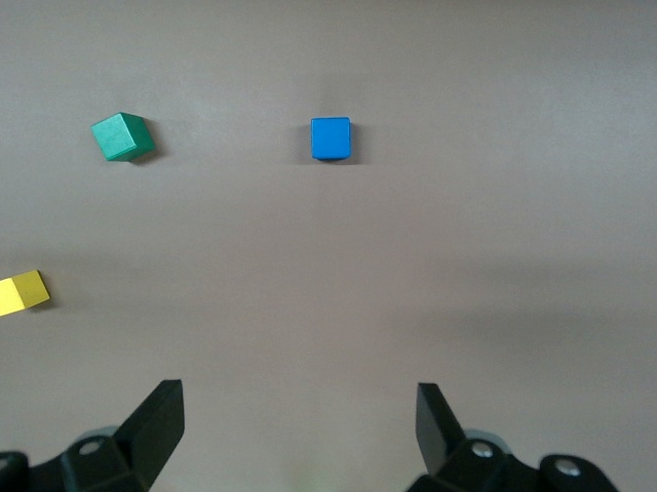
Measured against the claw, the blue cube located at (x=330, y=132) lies right.
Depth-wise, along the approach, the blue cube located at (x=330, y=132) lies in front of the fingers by 0.353 metres.
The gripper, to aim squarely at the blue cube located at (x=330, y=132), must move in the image up.
